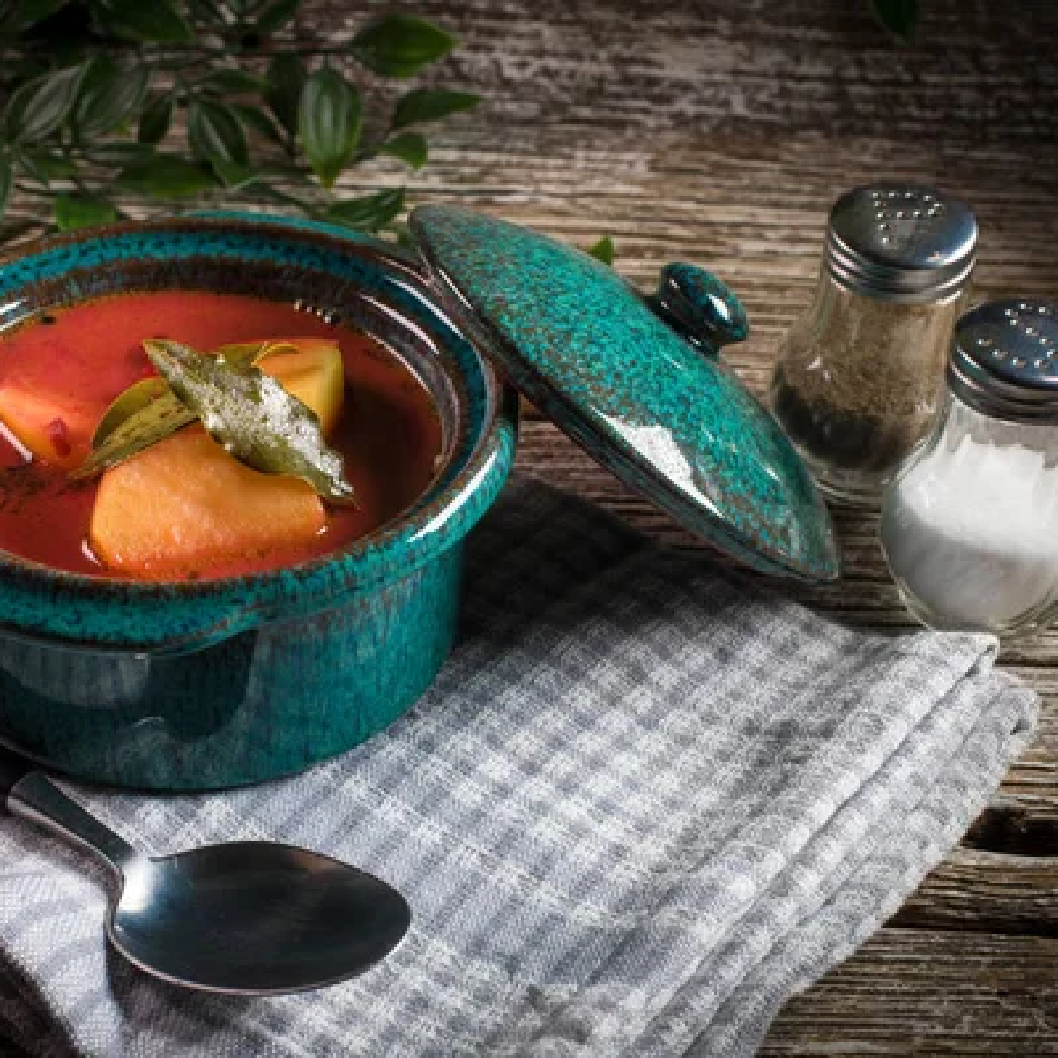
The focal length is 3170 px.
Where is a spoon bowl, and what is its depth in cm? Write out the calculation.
Position in the image: (255, 919)
Opposite edges: (107, 916), (408, 921)
Size in the image = sqrt((408 - 107)**2 + (921 - 916)**2) = 301 px
Physical size ~ 6.5 cm
Distance from the camera = focal length * physical size / size in the image = 3170 * 6.5 / 301 = 68.5 cm
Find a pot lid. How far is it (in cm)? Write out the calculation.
Position in the image: (638, 382)
Opposite edges: (421, 207), (834, 556)
Size in the image = sqrt((834 - 421)**2 + (556 - 207)**2) = 541 px
Physical size ~ 12.6 cm
Distance from the camera = focal length * physical size / size in the image = 3170 * 12.6 / 541 = 73.8 cm
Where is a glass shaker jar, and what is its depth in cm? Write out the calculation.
Position in the image: (1006, 477)
Opposite edges: (969, 628), (1048, 302)
Size in the image = sqrt((1048 - 969)**2 + (628 - 302)**2) = 335 px
Physical size ~ 8.2 cm
Distance from the camera = focal length * physical size / size in the image = 3170 * 8.2 / 335 = 77.6 cm
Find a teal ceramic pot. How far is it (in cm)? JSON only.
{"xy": [218, 633], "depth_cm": 68.0}
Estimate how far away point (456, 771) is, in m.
0.740
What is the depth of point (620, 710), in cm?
75.9
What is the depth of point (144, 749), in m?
0.718
